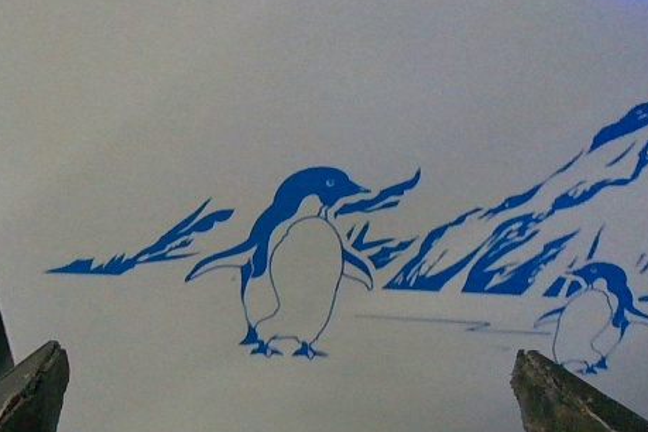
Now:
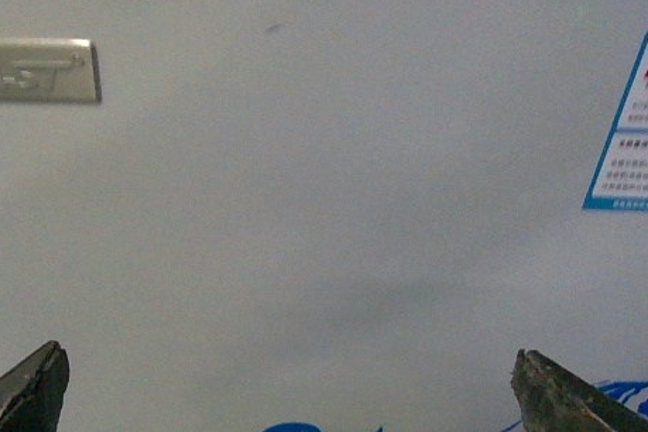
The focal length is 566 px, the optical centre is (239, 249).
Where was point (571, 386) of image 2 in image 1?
on the gripper
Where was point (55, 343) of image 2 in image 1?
on the gripper
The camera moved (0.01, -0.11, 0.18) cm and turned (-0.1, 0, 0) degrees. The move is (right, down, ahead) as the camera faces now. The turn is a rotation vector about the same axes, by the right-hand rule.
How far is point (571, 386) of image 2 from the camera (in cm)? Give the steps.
In image 1: it moves with the camera, so can't triangulate
Depth ≈ 8.8 cm
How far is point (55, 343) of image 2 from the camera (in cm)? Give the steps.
In image 1: it moves with the camera, so can't triangulate
Depth ≈ 9.7 cm
